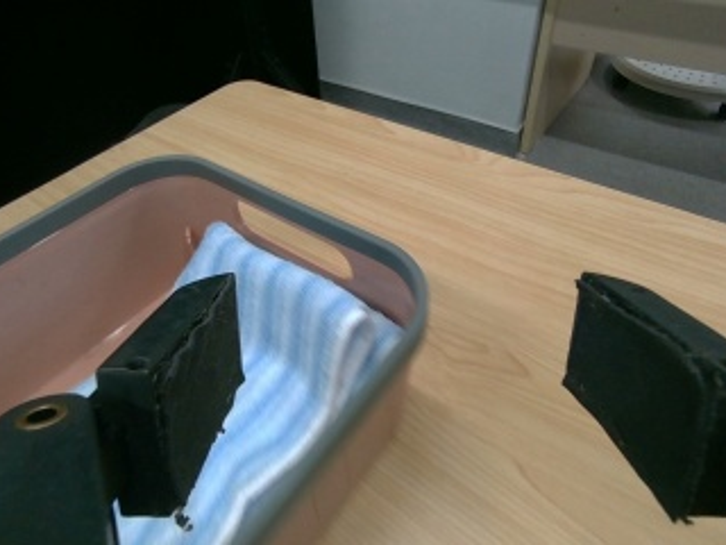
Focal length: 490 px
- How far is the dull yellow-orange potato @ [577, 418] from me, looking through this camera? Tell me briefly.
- I don't see the dull yellow-orange potato anywhere in the frame.
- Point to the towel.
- [305, 330]
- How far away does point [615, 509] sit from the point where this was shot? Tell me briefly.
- Close to 21.5 centimeters.
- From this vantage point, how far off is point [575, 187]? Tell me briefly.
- It's 37.6 centimeters away.
